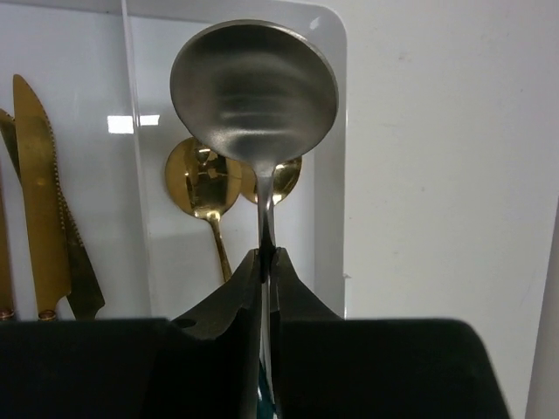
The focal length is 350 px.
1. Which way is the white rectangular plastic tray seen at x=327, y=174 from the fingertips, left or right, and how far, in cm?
3.3 cm right.
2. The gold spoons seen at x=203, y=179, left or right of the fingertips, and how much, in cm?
3.6 cm left.
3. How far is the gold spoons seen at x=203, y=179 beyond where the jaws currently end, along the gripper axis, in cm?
5.0 cm.
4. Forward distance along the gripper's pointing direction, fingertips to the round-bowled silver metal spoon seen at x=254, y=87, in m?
0.028 m.
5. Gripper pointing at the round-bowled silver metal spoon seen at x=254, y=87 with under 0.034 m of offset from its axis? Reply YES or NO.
NO.
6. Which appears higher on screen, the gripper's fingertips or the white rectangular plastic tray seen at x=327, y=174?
The white rectangular plastic tray seen at x=327, y=174.
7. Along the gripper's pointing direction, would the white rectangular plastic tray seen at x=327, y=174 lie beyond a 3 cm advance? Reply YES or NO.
YES.
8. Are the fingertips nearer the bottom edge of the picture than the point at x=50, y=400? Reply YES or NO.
NO.
